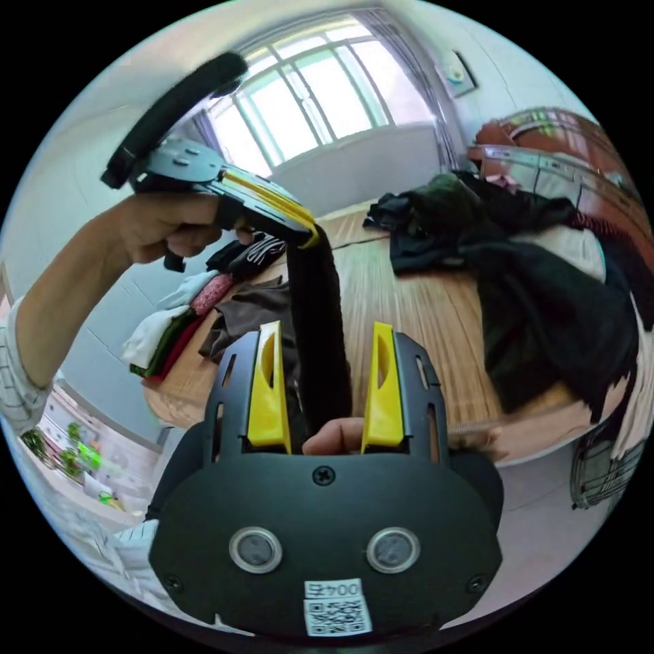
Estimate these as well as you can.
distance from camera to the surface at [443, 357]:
0.342 meters
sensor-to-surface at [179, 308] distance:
0.882 meters
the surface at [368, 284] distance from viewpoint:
0.600 meters
